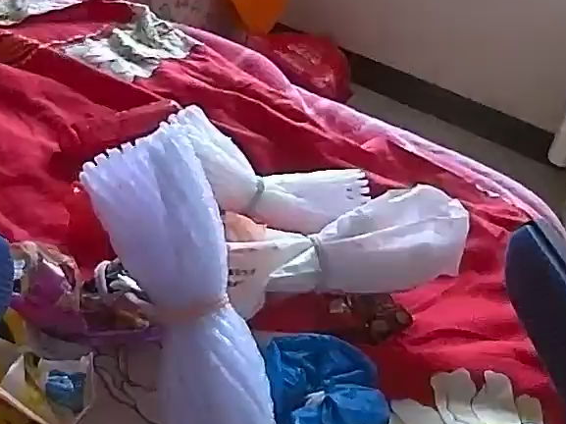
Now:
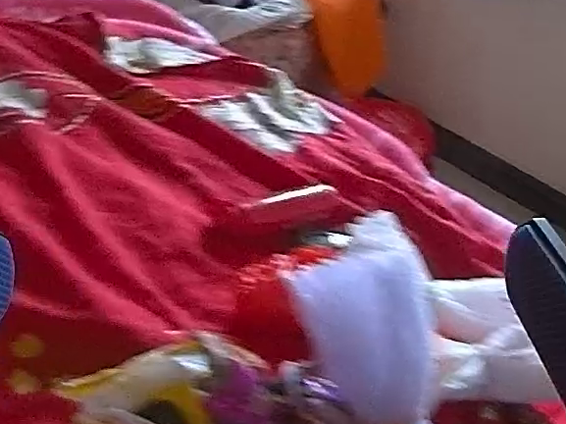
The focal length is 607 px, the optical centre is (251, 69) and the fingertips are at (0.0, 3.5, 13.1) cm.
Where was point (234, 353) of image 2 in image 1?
[50, 257]
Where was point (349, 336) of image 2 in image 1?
[137, 223]
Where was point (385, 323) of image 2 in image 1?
[164, 204]
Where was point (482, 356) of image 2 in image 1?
[312, 244]
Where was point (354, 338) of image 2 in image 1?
[141, 224]
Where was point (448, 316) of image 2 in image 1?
[281, 208]
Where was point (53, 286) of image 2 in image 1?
out of view
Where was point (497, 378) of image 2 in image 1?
[333, 265]
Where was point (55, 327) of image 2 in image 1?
out of view
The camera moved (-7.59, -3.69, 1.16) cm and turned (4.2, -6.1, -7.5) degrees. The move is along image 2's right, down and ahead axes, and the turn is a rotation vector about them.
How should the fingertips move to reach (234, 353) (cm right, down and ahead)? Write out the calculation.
Match in image 1: (50, 257)
Lens distortion: too large to triangulate
Estimated depth ≈ 27.1 cm
Right of the camera ≈ -0.8 cm
Down from the camera ≈ 13.8 cm
From the fingertips = (right, down, depth) - fingertips = (-0.8, 13.8, 27.1) - (0.0, 3.5, 13.1) = (-0.8, 10.3, 14.0) cm
Would the fingertips close on that exact spot? no
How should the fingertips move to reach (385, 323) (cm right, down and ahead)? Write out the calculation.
Match in image 1: (164, 204)
Lens distortion: too large to triangulate
Estimated depth ≈ 23.1 cm
Right of the camera ≈ 5.6 cm
Down from the camera ≈ 10.5 cm
From the fingertips = (right, down, depth) - fingertips = (5.6, 10.5, 23.1) - (0.0, 3.5, 13.1) = (5.6, 7.0, 10.0) cm
Would the fingertips close on that exact spot? no
